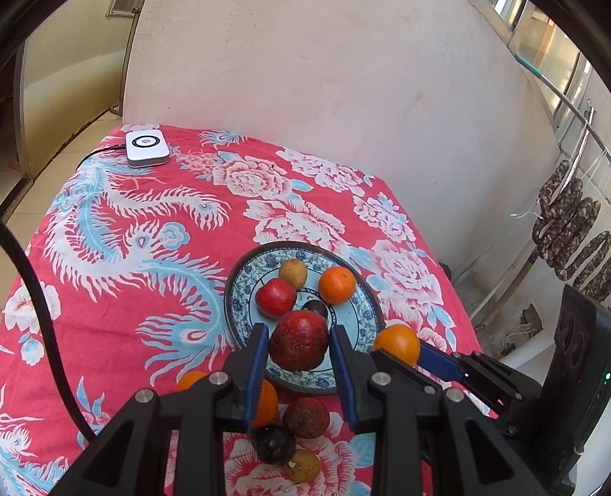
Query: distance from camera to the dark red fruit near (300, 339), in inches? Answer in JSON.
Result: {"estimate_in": 4.3}
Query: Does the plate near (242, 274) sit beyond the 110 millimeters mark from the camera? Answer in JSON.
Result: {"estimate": true}
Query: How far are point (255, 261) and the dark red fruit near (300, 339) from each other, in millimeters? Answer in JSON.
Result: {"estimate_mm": 122}
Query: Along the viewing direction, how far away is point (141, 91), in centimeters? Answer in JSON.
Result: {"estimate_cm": 28.3}
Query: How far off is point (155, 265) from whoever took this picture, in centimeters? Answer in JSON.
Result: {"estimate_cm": 18.4}
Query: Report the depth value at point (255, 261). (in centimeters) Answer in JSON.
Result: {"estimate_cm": 21.9}
